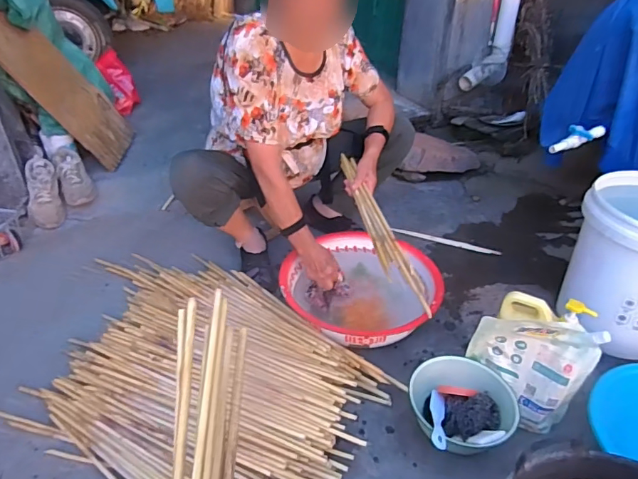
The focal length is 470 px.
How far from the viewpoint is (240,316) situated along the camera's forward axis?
3.557 ft

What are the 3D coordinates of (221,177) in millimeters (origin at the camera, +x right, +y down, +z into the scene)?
(-224, -141, 1081)

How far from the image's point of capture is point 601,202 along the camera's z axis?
994 mm

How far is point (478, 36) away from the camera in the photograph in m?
1.856

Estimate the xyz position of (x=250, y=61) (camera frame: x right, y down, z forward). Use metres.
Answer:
(-0.142, -0.370, 0.986)

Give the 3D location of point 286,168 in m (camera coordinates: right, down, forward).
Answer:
(-0.083, -0.181, 1.210)

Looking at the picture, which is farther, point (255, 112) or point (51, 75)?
point (51, 75)

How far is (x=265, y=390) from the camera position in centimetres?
88.2

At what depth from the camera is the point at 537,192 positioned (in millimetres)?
1655

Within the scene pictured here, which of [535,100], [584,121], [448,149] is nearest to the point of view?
[584,121]

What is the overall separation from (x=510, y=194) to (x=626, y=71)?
538mm

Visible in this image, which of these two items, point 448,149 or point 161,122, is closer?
point 448,149

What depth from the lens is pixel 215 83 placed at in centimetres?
111.3

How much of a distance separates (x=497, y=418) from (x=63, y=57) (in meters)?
1.719

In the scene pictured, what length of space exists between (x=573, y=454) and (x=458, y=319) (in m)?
0.484

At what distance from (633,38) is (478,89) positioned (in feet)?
2.712

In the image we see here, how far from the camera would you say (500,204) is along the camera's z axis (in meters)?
1.584

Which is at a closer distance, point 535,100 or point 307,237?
point 307,237

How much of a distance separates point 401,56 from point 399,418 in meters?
1.727

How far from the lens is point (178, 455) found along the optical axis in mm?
385

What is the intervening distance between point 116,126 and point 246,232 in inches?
31.90

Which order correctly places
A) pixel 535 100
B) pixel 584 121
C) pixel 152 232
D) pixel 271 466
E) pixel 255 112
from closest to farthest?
1. pixel 271 466
2. pixel 255 112
3. pixel 584 121
4. pixel 152 232
5. pixel 535 100

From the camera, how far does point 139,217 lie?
5.098 ft
